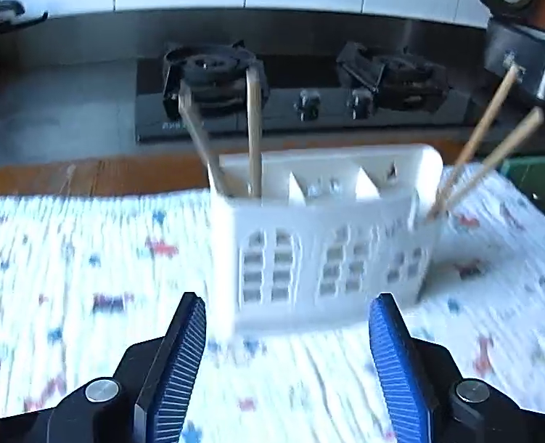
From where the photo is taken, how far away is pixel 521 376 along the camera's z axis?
34.5 cm

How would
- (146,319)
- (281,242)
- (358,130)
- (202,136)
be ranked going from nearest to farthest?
(202,136) → (281,242) → (146,319) → (358,130)

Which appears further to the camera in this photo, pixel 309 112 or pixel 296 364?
pixel 309 112

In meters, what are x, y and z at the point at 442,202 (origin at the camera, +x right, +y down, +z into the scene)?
(0.139, -0.015, 0.349)

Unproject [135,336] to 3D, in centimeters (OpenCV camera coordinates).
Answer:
(-11.9, 10.1, 36.8)

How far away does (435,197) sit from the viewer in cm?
36.7

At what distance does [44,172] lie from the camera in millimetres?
569

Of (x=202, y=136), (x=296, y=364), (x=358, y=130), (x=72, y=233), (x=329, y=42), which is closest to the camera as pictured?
(x=202, y=136)

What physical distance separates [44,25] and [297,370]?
990mm

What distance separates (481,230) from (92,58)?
94.0cm

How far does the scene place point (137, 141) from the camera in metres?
0.677

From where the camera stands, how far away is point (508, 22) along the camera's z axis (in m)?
0.960

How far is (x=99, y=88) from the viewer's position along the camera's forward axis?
851mm

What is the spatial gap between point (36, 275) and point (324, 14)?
0.970m

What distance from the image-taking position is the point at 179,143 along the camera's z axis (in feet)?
2.253

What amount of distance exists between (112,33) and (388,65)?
2.172 feet

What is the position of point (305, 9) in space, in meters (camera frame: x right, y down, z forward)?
(0.084, -0.544, 1.058)

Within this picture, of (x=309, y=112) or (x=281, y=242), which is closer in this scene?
(x=281, y=242)

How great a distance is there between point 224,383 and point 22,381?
0.171m

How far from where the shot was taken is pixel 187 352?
103 mm

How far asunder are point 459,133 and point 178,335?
83.2 cm

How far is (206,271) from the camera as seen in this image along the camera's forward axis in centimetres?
44.1
